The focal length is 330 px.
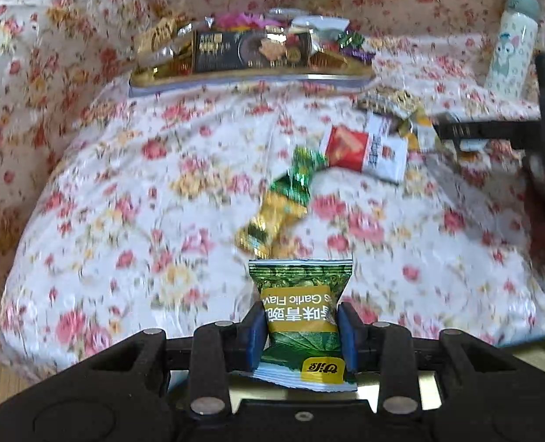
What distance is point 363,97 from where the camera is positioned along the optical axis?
1.063 ft

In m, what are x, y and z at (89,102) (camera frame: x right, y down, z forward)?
(-0.253, -0.162, 0.376)

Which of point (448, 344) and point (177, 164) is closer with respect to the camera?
point (448, 344)

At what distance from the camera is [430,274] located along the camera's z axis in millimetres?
218

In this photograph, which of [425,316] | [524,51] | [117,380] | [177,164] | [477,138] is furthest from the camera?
[524,51]

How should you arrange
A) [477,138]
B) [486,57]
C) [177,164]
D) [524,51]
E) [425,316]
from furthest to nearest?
[486,57] > [524,51] > [177,164] > [477,138] > [425,316]

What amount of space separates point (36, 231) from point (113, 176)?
9.2 centimetres

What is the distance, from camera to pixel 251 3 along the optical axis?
1.446 feet

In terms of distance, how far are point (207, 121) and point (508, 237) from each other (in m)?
0.315

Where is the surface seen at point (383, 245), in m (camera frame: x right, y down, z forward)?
(0.083, 0.018, 0.234)

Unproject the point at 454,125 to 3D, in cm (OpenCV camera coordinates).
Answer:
(15.3, -8.4, 23.9)

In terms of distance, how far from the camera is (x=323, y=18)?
15.26 inches

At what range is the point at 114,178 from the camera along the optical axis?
278 millimetres

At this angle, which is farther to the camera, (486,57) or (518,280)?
(486,57)

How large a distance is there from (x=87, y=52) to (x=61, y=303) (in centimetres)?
31.0

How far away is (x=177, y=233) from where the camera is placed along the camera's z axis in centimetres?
24.3

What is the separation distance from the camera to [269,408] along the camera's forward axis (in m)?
0.059

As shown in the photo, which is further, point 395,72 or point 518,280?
point 395,72

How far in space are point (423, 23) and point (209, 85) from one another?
379 millimetres

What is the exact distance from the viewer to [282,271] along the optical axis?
14.7 cm

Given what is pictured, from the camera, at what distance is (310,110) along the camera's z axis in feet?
1.110

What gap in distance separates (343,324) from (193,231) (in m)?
0.155

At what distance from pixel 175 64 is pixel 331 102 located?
192 millimetres
